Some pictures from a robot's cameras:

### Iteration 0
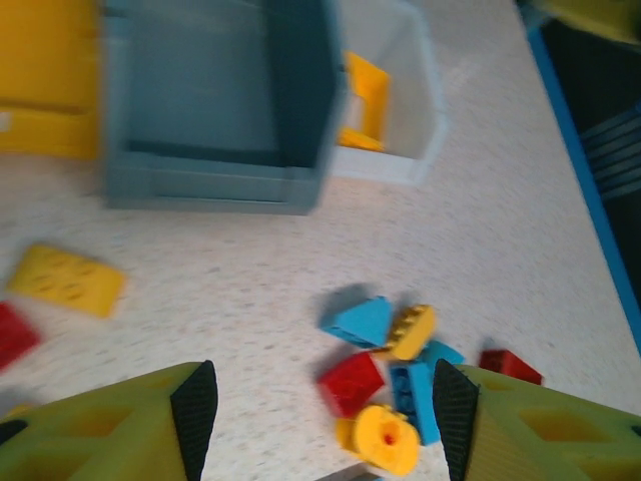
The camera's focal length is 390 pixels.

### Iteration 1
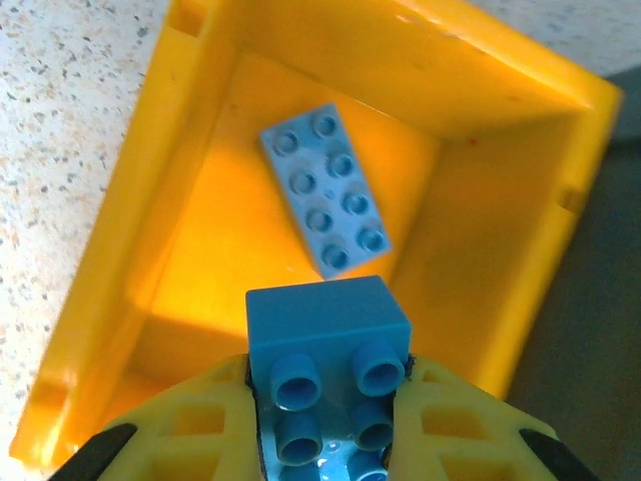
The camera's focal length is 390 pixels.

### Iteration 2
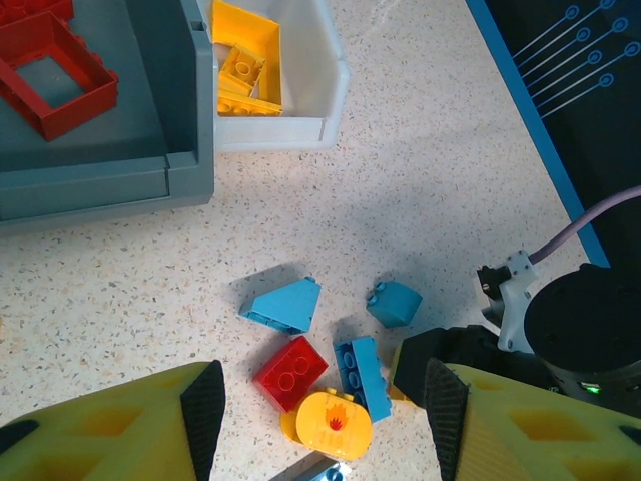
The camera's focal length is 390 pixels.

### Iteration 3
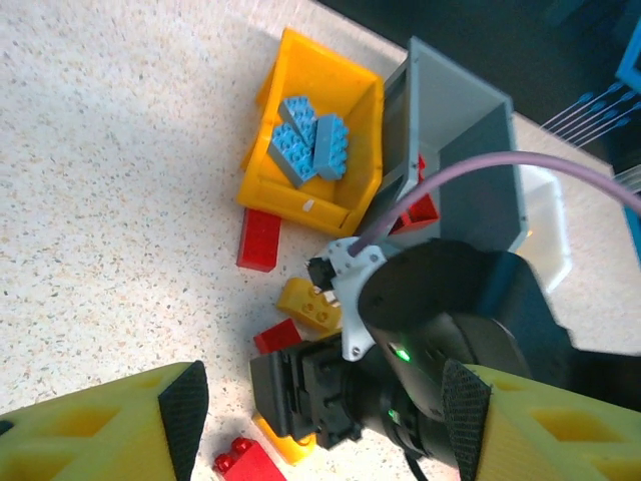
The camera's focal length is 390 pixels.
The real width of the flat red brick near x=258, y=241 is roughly 3.4cm.
